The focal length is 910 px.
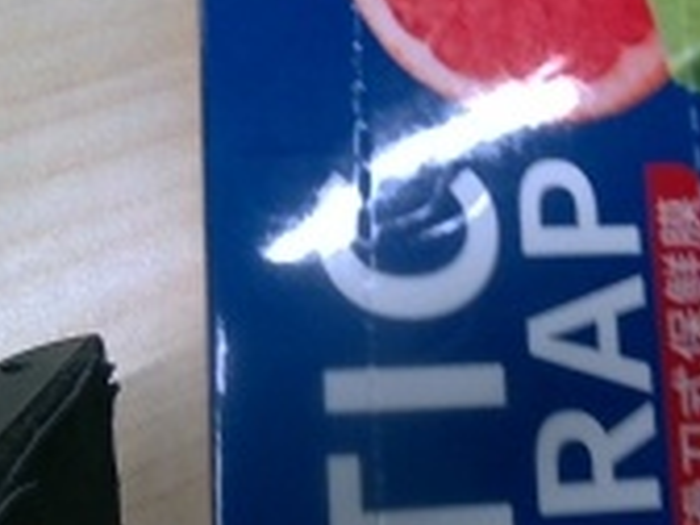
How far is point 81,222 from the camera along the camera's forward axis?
0.390 ft

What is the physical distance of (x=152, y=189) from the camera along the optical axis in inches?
4.77

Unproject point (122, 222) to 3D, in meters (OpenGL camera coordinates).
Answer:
(-0.030, 0.005, -0.120)

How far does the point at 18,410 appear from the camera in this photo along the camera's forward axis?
0.077 m

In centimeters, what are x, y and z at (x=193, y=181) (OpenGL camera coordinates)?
(-2.1, 1.1, -12.2)

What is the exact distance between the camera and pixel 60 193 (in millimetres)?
119

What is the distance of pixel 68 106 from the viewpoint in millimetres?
121

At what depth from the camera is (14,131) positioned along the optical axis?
120 mm

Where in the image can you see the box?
(497, 456)

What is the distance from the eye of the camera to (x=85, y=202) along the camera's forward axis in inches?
4.70

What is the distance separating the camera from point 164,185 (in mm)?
122
